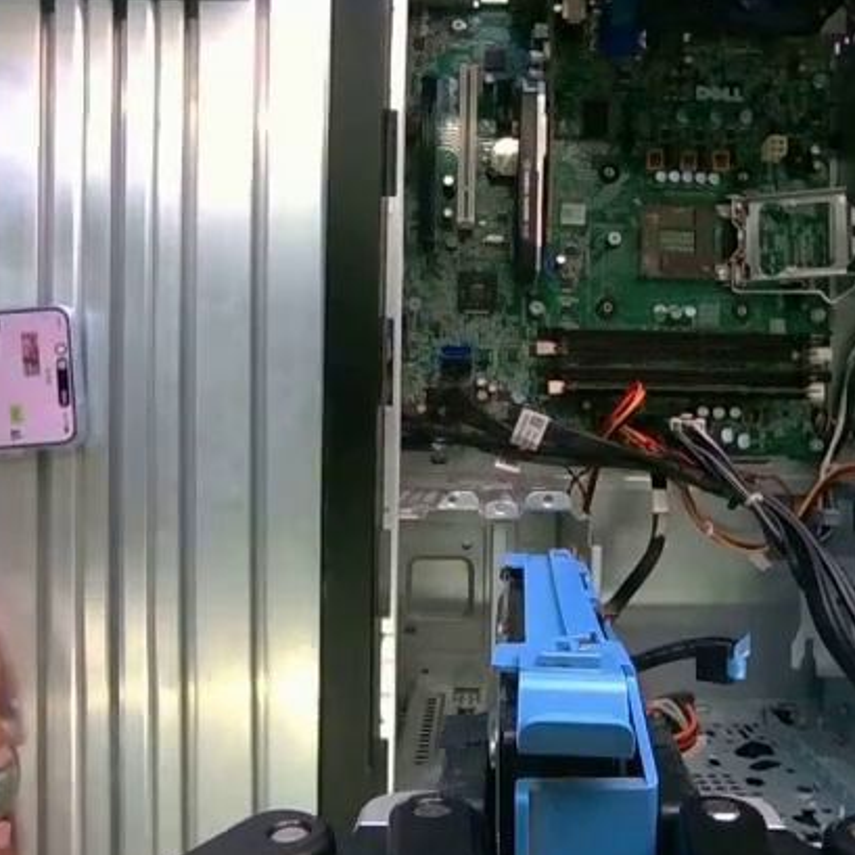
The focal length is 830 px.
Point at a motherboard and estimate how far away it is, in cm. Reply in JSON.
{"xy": [626, 220], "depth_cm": 45.7}
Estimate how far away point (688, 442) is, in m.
0.413
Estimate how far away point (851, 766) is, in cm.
40.4
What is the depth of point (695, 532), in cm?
47.3
